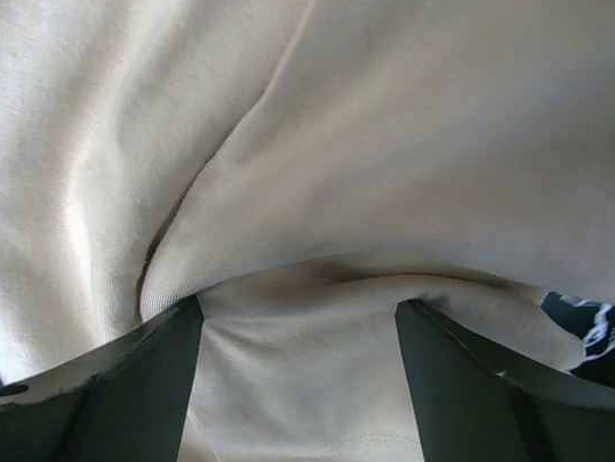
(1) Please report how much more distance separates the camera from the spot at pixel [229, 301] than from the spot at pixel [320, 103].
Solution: 2.4 centimeters
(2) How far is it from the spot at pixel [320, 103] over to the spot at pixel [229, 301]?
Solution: 6.7 centimeters
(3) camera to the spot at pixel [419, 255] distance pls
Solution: 13.8 centimeters
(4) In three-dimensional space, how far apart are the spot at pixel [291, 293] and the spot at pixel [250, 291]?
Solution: 1.3 centimeters
